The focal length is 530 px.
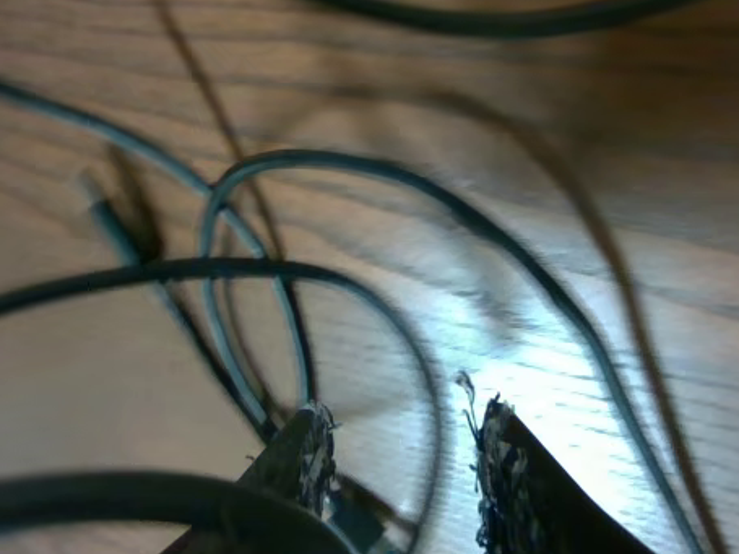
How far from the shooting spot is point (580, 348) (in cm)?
13.8

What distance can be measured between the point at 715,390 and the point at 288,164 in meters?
0.130

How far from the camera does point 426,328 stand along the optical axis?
15.8cm

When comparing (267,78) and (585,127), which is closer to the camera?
(585,127)

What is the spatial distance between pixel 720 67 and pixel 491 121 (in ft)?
0.160

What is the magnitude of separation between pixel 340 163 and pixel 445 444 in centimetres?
9.4

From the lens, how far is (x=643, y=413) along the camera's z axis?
13.6 cm

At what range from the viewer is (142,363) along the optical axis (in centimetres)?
23.0

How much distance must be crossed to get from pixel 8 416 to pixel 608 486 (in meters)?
0.316

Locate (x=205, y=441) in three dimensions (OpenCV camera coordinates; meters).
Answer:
(-0.070, 0.070, 0.229)

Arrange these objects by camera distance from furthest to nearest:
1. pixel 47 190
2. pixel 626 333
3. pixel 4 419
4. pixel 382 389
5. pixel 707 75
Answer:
pixel 4 419, pixel 47 190, pixel 382 389, pixel 626 333, pixel 707 75

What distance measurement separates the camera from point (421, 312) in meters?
0.156

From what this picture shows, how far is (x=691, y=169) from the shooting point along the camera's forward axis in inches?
4.39

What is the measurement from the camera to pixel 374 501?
19.4 cm

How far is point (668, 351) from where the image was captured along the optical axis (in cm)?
12.7

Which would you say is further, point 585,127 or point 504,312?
point 504,312

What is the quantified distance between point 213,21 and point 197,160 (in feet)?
0.142

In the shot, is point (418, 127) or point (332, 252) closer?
point (418, 127)

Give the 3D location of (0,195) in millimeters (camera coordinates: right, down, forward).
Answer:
(-160, -35, 234)

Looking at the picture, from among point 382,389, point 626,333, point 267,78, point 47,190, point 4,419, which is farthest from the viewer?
point 4,419

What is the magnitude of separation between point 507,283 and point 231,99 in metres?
0.099

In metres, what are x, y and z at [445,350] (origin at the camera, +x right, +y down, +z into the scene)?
(0.023, 0.022, 0.157)

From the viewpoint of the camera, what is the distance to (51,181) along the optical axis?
0.215 meters
